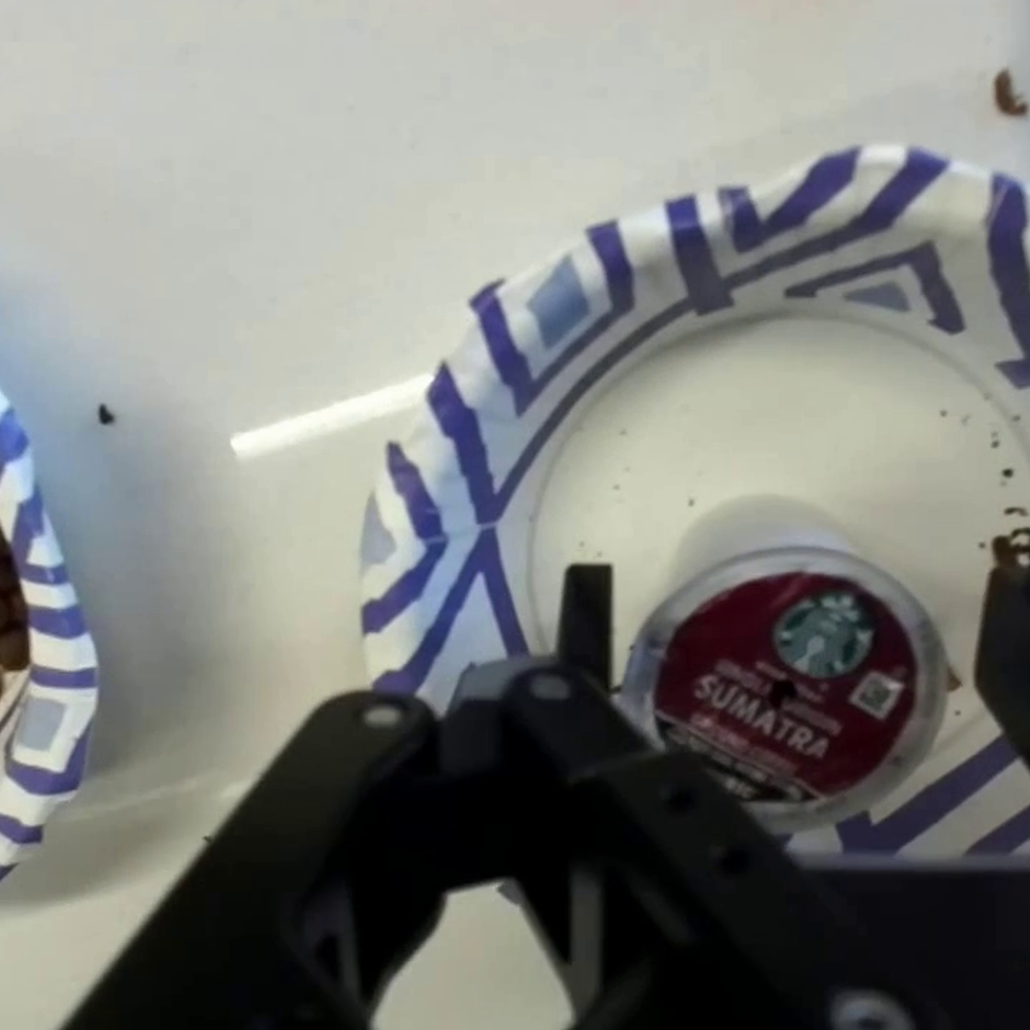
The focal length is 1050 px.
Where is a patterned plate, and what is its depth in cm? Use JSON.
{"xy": [903, 241], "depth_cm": 15.1}
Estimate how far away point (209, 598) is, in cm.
21.5
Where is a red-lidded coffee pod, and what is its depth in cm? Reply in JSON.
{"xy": [788, 681], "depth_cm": 16.0}
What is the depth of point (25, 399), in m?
0.20
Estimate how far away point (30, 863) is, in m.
0.24
